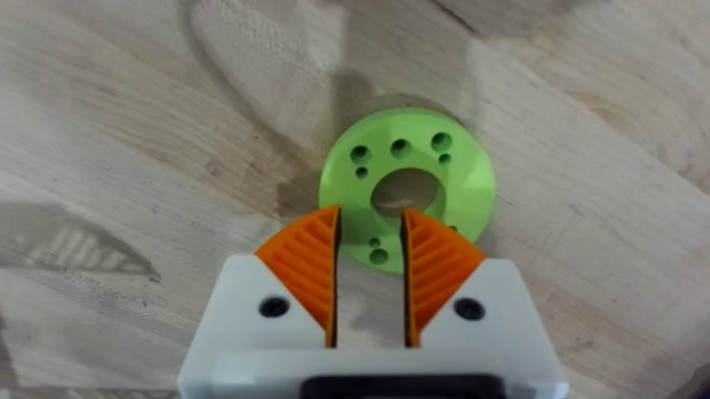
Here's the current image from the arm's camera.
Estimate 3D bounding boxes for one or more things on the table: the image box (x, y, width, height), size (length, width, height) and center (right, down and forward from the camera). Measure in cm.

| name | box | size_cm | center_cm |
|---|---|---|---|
| green plastic ring | [320, 108, 175, 166] | [7.4, 6.5, 3.7] | [2.3, -1.0, 18.9] |

